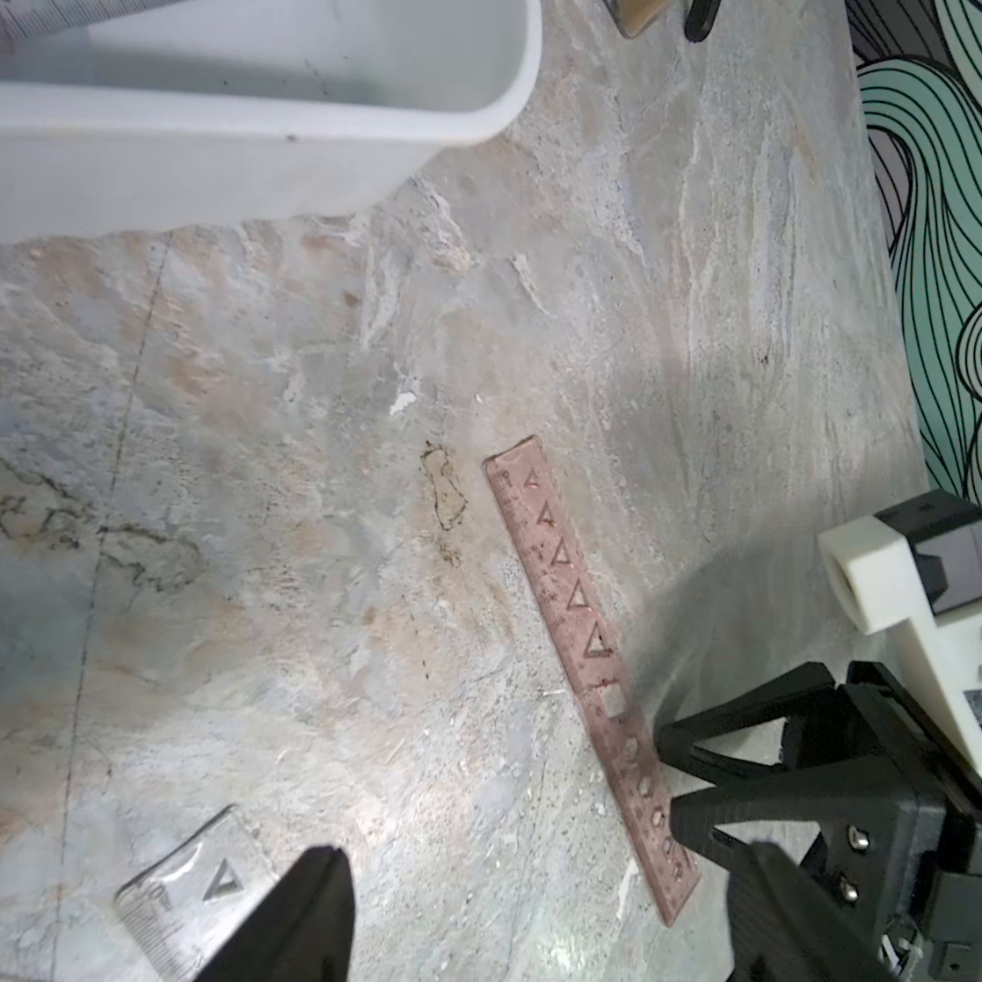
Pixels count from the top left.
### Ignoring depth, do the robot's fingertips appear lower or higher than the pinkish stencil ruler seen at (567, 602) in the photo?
Lower

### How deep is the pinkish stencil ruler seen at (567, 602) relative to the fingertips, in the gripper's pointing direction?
141 mm

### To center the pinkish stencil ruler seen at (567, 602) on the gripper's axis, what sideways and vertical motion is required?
Right 10 mm; down 42 mm

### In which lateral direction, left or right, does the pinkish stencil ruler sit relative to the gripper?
Right

